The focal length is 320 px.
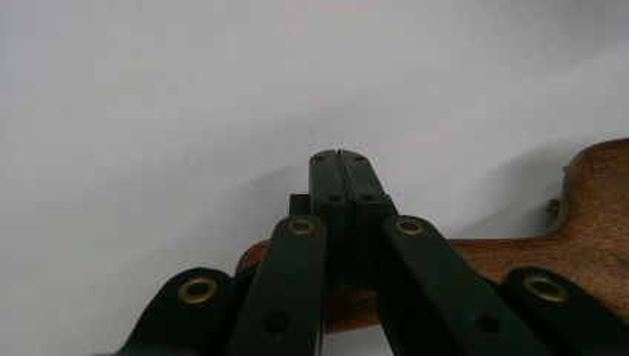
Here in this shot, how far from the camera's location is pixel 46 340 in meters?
0.101

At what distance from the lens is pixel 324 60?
15.3 cm

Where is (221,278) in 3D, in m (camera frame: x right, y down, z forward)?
(-0.018, 0.019, 0.062)

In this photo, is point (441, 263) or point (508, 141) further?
point (508, 141)

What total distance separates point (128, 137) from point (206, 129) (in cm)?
3.1

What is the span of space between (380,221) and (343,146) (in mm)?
63

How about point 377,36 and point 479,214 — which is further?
point 377,36

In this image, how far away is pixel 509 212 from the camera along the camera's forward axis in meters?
0.134

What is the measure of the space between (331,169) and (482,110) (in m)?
0.099

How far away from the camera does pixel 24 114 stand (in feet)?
0.418

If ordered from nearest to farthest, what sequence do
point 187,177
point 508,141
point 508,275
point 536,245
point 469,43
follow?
point 508,275
point 536,245
point 187,177
point 508,141
point 469,43

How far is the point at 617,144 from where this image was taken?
0.097 metres

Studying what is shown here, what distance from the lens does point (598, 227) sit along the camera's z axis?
96 millimetres

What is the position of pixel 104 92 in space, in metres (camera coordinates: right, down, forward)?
(-0.089, -0.036, 0.135)

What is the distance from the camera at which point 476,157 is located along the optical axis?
142 millimetres

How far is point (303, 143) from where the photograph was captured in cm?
13.6

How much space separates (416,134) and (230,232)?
0.293 feet

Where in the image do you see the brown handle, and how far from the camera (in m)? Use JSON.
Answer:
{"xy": [476, 257], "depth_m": 0.087}
